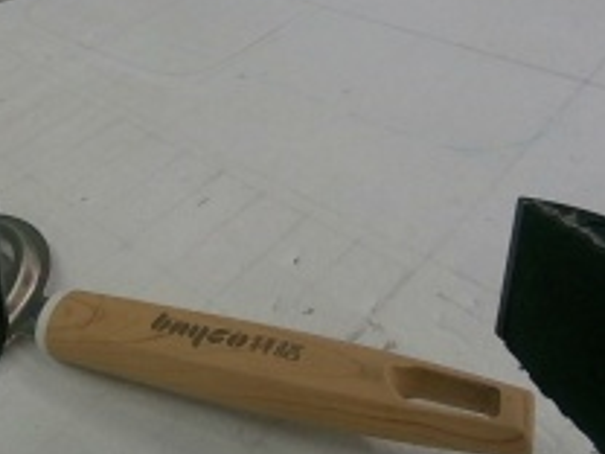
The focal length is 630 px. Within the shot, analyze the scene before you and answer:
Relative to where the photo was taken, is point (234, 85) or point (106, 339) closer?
point (106, 339)

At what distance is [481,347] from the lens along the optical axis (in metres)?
0.172

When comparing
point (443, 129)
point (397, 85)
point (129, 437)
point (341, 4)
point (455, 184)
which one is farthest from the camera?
point (341, 4)

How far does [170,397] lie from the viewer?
16.0cm

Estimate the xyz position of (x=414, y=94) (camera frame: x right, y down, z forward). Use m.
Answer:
(0.042, -0.052, 0.259)

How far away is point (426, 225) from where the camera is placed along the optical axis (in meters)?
0.205

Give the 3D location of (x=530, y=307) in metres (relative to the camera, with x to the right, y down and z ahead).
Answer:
(0.032, 0.011, 0.098)

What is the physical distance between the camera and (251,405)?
0.486ft

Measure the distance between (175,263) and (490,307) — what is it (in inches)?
3.54

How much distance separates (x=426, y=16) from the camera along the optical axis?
308 mm

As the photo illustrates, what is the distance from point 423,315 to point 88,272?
0.100 metres

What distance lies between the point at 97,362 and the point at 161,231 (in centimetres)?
5.7

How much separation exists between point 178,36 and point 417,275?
0.599 feet

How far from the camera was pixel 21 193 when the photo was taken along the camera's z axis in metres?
0.219

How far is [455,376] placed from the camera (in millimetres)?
142

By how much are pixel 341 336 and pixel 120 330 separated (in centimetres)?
5.9

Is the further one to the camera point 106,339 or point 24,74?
point 24,74

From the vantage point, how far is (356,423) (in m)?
0.141

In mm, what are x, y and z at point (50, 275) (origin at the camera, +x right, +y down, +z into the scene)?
(-80, 15, 190)

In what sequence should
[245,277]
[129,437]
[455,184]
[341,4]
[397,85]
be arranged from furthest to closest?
[341,4], [397,85], [455,184], [245,277], [129,437]

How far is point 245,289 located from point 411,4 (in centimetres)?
19.4

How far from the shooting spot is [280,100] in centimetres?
25.9

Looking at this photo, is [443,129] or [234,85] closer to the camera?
[443,129]
